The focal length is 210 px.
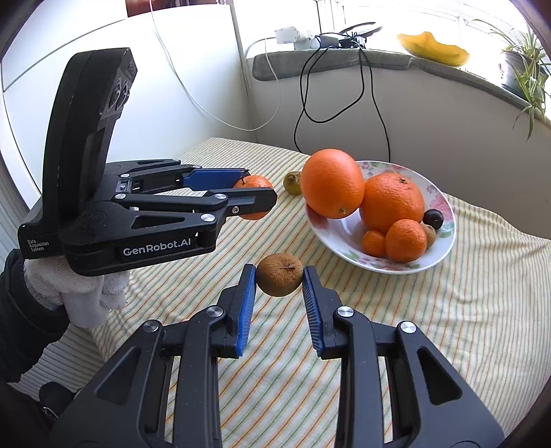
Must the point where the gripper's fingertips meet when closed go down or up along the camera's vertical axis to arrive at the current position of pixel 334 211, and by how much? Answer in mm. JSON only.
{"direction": "up", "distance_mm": 42}

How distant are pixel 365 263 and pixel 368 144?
0.394 meters

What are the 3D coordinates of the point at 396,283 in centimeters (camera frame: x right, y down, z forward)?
(11.5, 6.3, 17.4)

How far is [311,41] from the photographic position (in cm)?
39.2

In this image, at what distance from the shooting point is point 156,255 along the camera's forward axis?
85 mm

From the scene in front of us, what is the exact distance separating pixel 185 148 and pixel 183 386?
21.22 inches

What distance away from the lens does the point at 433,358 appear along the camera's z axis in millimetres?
45

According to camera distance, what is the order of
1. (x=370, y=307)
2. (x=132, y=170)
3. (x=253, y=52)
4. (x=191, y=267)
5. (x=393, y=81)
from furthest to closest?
(x=253, y=52) > (x=393, y=81) > (x=191, y=267) > (x=370, y=307) > (x=132, y=170)

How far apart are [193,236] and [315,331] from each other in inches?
2.68

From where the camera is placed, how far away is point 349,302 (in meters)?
0.170

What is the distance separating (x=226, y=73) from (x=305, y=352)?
635mm

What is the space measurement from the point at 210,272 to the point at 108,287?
0.376ft

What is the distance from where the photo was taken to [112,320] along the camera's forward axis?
17.1cm

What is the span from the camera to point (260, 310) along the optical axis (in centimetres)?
17.6

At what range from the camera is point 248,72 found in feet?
1.684

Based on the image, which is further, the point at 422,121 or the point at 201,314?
the point at 422,121

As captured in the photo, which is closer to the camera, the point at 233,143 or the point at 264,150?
the point at 264,150

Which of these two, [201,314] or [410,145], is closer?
[201,314]

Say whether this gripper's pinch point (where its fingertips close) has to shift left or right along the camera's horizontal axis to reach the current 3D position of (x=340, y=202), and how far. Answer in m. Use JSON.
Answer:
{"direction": "right", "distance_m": 0.055}

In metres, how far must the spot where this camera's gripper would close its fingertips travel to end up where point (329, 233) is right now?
0.093

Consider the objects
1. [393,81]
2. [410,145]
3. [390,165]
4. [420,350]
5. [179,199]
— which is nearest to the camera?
[420,350]

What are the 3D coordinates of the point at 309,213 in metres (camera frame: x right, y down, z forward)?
(0.033, -0.004, 0.214)

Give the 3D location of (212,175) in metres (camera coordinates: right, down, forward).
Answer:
(-0.052, -0.035, 0.165)

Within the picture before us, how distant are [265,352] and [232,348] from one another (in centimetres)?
10.5

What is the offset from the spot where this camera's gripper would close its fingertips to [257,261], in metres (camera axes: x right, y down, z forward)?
(-0.022, 0.009, 0.092)

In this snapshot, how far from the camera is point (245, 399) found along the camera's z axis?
118 mm

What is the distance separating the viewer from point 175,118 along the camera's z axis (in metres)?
0.430
